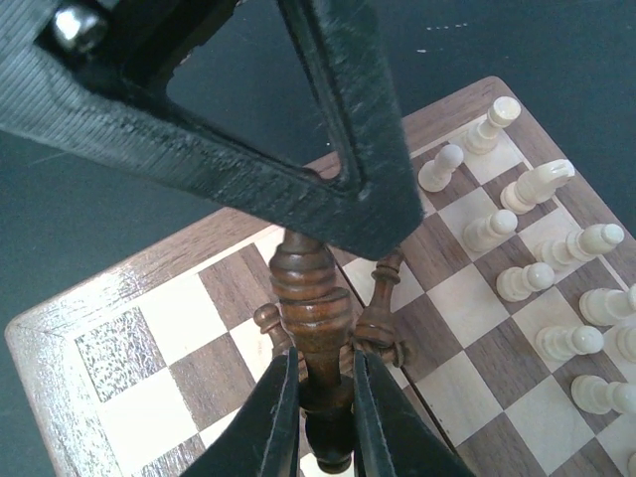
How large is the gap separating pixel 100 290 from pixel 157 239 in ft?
0.137

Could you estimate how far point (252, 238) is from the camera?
186 millimetres

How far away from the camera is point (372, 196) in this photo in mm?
73

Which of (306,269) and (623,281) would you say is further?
(623,281)

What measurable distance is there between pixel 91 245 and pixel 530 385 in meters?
0.227

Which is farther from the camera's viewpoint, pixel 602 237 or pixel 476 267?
pixel 476 267

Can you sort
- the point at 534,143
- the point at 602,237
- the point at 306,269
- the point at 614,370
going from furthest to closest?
the point at 534,143, the point at 614,370, the point at 602,237, the point at 306,269

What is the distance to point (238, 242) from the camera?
7.30 inches

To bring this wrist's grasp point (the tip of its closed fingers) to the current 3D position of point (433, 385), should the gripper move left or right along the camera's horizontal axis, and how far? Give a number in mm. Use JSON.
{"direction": "right", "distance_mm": 50}

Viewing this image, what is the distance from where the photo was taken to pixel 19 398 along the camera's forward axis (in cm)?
18.0

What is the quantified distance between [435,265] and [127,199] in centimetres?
16.7

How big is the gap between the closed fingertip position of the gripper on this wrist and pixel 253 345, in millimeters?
83

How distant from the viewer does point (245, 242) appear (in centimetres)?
18.6

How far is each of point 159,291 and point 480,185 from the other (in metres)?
0.168

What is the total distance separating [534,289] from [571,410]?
0.059 meters

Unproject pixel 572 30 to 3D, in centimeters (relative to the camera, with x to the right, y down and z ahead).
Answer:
(18.4, -14.9, 27.3)

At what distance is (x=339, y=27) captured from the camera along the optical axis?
5.9cm

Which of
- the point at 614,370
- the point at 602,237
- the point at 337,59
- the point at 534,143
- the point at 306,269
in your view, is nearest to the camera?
the point at 337,59

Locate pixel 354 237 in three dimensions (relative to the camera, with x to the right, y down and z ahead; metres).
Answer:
(0.008, -0.001, 0.076)

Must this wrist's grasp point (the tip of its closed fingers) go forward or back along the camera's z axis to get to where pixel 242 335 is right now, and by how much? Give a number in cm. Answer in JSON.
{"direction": "forward", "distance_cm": 7.8}

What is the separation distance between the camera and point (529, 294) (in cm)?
17.7

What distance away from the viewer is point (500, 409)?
17.1 centimetres

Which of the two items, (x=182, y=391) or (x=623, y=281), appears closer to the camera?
(x=182, y=391)

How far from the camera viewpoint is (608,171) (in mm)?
240

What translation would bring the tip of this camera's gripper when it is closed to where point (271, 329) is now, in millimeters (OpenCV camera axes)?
(-20, 4, 65)

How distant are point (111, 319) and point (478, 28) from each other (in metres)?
0.290

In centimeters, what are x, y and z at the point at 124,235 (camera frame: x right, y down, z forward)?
(-10.1, -0.2, 20.7)
